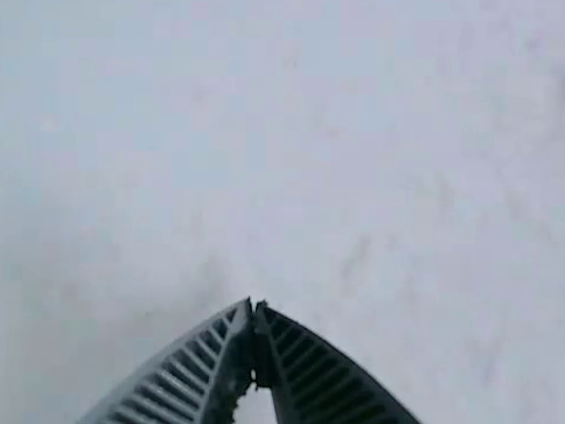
<question>How far is the desk at (377,120) located from point (131,396) (metres)? Answer in JSON.</question>
<answer>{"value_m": 0.120}</answer>
<question>Give me the depth of the desk at (377,120). Give it in metres. Answer in JSON.</question>
<answer>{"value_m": 0.176}</answer>
<question>Could you estimate how far point (131,396) is from the camera (metres)? Answer in JSON.</question>
<answer>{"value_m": 0.093}</answer>
<question>Would point (291,343) be farther from the viewpoint than point (53,56)? Answer in JSON.</question>
<answer>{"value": false}</answer>
